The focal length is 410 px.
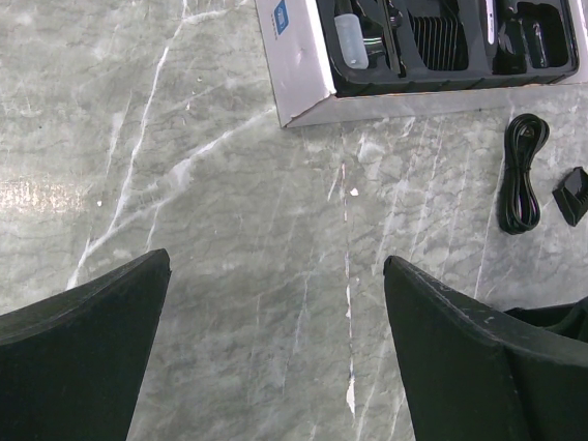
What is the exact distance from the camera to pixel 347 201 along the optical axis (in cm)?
28.5

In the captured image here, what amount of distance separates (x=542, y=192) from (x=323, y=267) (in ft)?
0.845

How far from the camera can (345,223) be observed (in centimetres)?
28.3

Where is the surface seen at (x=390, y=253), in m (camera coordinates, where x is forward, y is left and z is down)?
(0.299, -0.071, 0.024)

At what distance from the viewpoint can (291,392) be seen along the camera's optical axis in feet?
0.836

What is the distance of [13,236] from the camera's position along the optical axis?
7.67 inches

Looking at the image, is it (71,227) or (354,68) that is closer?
(71,227)

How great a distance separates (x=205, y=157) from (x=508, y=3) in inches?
10.22

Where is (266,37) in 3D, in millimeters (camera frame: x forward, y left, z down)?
(258, 18, -118)

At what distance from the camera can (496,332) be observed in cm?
7.9

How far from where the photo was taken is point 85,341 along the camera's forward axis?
9.0 centimetres

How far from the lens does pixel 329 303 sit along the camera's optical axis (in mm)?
272

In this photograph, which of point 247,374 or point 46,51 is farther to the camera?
point 247,374

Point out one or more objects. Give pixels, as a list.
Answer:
- coiled black cable [521, 171]

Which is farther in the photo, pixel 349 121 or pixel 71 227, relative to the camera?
pixel 349 121

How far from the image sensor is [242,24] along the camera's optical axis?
259mm

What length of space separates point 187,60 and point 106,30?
0.152ft

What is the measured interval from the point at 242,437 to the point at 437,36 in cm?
28.4
